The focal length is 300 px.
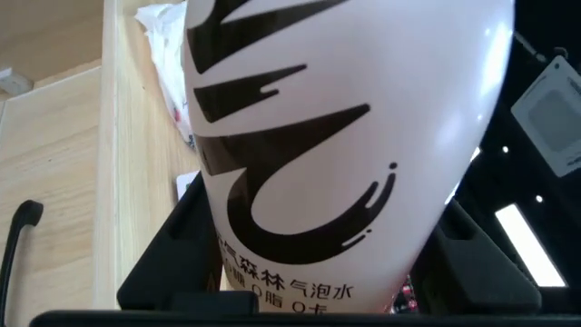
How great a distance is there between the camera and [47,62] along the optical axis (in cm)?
110.7

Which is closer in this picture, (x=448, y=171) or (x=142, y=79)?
(x=448, y=171)

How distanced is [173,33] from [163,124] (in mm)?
162

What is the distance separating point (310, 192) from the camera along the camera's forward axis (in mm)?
61

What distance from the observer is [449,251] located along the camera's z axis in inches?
2.95

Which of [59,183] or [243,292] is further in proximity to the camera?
[59,183]

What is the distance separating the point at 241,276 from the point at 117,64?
0.370 metres

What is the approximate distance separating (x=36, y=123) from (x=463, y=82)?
434 millimetres

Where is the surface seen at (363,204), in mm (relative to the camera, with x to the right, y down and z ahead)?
(16, 9, 61)

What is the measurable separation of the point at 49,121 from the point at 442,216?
410 mm

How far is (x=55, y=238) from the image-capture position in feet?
0.870

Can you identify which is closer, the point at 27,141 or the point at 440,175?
the point at 440,175

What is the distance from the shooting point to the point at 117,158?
299mm

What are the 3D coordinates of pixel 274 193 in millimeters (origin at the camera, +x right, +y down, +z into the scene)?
(-3, 7, 63)

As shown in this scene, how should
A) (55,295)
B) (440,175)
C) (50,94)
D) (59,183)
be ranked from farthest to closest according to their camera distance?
(50,94), (59,183), (55,295), (440,175)

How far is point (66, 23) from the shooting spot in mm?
1015

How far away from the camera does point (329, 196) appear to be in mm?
61

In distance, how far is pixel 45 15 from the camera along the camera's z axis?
98.0cm

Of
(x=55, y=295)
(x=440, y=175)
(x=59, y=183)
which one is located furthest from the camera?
(x=59, y=183)

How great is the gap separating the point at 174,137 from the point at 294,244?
0.420 meters

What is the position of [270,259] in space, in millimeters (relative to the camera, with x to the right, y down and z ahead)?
(-5, 24, 73)

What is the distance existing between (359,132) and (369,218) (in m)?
0.020

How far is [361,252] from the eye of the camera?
6.9cm
